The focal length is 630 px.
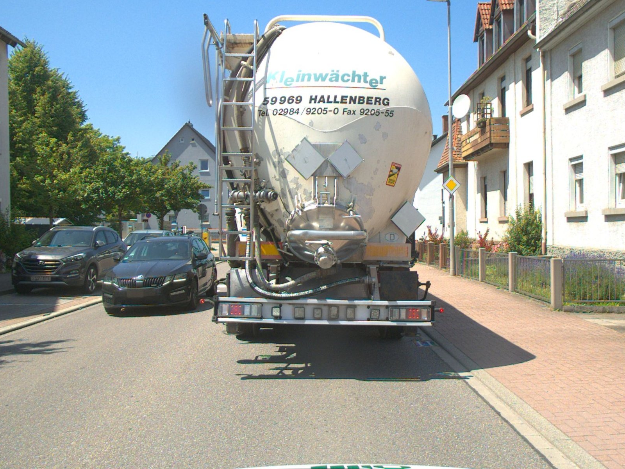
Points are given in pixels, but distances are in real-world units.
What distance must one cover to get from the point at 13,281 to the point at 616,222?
54.2 feet

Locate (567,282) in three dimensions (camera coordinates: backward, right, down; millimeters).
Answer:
(-11615, 4745, 855)

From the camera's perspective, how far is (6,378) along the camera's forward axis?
22.9 feet

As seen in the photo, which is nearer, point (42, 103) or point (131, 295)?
point (131, 295)

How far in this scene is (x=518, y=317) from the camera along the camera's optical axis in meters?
10.5

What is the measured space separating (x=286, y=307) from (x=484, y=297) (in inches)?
305

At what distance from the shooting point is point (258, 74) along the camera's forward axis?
6.74 meters

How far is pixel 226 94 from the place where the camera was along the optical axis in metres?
6.74

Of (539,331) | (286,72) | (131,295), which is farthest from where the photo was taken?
(131,295)

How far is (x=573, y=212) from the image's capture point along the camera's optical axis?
57.6 ft

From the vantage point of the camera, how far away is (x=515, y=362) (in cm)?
719

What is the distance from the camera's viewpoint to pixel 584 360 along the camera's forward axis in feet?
23.5

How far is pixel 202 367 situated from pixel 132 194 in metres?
21.1

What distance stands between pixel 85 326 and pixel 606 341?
8.18 m

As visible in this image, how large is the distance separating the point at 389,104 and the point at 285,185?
1373 mm

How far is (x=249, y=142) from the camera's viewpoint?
6.74 meters

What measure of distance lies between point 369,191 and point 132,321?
625cm

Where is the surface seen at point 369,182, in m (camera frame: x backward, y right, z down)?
(-6.61, 0.60, -0.52)

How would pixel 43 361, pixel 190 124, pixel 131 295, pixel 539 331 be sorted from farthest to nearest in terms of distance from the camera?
pixel 190 124 > pixel 131 295 > pixel 539 331 > pixel 43 361

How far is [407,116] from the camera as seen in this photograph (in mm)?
6738

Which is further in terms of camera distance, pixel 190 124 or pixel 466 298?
pixel 190 124

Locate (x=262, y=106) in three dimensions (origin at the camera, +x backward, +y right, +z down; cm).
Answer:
(-667, -53, -129)
